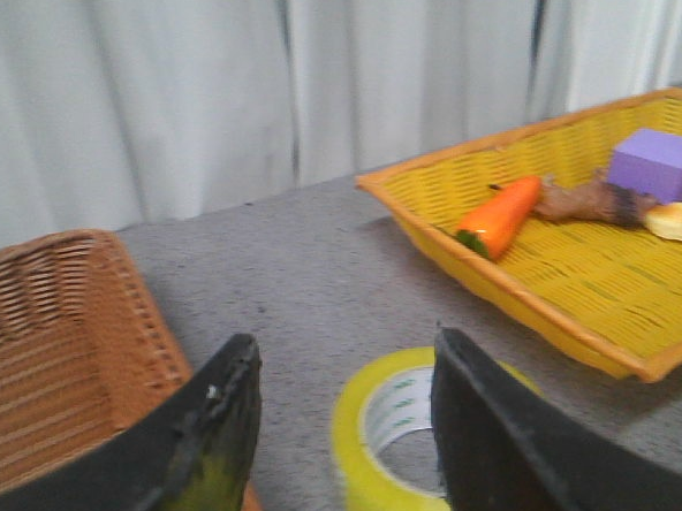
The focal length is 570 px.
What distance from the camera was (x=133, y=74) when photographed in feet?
1.697

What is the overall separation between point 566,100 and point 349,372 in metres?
0.599

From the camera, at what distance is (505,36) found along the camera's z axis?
691 millimetres

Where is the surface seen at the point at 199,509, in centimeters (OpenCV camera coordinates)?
(-1.7, 3.0, 7.0)

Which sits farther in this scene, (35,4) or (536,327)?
(35,4)

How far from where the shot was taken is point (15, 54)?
450 mm

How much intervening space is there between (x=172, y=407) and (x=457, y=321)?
0.361m

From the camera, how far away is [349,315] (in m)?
0.437

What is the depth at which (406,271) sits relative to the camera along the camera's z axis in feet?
1.583

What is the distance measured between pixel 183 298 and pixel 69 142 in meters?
0.179

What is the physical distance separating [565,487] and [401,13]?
0.613 meters

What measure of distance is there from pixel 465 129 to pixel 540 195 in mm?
253

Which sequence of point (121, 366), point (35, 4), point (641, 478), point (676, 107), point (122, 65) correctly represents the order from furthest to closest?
point (676, 107) → point (122, 65) → point (35, 4) → point (121, 366) → point (641, 478)

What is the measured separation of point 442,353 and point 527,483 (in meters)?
0.039

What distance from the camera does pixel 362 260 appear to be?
1.643 feet

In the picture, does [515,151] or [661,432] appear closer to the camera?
[661,432]

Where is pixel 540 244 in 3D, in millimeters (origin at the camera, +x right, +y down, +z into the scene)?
(172, -10, 491)

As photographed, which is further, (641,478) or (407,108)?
(407,108)

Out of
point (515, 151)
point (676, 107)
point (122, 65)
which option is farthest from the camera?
point (676, 107)

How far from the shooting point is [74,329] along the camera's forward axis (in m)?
0.420

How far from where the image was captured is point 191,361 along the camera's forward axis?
404mm

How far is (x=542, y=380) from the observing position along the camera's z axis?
14.54 inches

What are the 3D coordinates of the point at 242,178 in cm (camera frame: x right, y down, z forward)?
(-10.2, -7.9, 58.6)
